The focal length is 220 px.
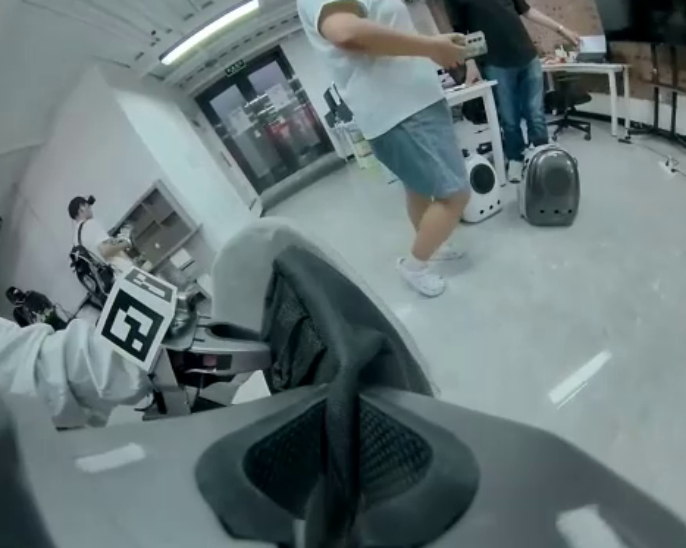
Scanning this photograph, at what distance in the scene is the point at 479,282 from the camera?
3.258ft

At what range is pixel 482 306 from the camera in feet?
2.96

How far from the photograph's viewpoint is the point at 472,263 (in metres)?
1.09

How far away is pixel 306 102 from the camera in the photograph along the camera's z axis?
3455 mm

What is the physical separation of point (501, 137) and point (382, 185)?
4.347ft

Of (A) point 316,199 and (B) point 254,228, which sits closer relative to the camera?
(B) point 254,228

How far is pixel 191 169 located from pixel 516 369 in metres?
3.18

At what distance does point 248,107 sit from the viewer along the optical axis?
3329mm

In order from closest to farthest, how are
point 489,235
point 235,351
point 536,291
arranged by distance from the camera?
1. point 235,351
2. point 536,291
3. point 489,235

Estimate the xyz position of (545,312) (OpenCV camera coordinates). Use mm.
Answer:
(851, 162, 730)

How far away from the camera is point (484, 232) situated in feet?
3.94

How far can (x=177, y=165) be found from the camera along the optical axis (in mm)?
1856

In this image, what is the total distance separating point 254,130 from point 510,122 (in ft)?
13.30

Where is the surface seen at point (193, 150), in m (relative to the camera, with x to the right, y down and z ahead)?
(-1.905, -1.566, 2.286)

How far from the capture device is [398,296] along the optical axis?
3.866 feet

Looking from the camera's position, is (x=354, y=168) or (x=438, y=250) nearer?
(x=438, y=250)

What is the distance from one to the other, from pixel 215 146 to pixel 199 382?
423.6 cm
